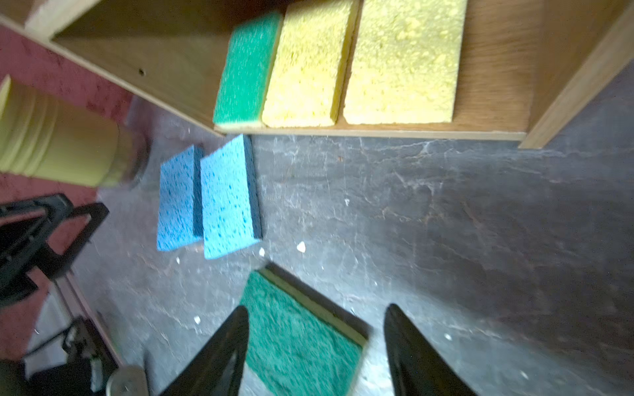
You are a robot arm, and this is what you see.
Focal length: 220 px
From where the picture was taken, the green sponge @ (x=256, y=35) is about 0.244 m away.
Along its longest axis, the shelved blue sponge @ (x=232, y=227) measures 0.122 m.
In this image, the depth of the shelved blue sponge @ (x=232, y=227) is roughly 0.244 m.
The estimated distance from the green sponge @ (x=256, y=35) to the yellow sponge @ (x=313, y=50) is 0.083 m.
